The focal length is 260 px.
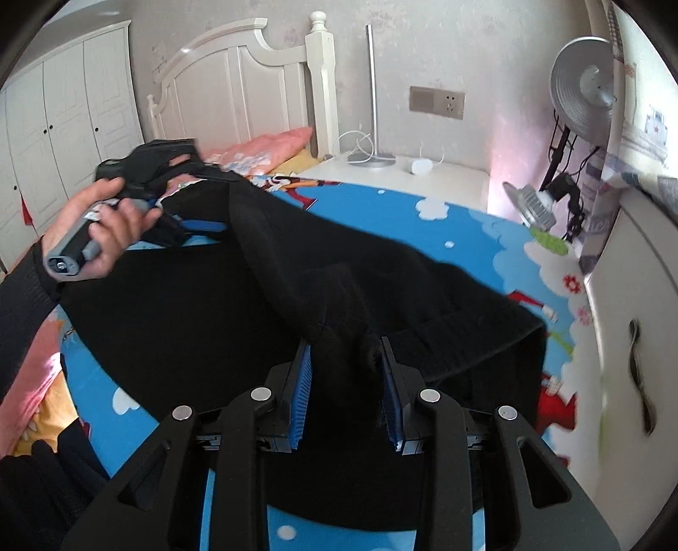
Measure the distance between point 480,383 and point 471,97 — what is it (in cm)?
80.2

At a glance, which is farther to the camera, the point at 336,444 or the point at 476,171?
the point at 476,171

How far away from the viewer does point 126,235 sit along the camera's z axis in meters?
0.17

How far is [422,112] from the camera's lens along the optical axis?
2.233 feet

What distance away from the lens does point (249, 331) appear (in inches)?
8.68

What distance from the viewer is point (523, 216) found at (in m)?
0.43

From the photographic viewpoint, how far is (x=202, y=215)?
0.27 metres

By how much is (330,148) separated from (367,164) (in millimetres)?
228

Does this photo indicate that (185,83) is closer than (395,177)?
No

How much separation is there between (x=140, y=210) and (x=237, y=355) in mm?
163

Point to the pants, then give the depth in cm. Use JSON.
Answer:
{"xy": [237, 314], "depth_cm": 23.6}

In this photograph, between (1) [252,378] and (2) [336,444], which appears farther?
(1) [252,378]

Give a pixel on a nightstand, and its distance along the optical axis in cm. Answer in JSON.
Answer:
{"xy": [449, 178], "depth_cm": 63.3}

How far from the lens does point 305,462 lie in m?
0.13

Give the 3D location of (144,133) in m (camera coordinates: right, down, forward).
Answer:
(-1.645, -1.236, 1.462)

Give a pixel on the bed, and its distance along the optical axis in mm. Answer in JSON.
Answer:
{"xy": [423, 212], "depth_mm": 421}

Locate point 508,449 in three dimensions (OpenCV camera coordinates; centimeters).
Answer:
(4.3, 4.4, 4.7)

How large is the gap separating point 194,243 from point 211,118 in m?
1.16

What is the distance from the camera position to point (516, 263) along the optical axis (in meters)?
0.31

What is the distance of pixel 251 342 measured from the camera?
21.2 centimetres
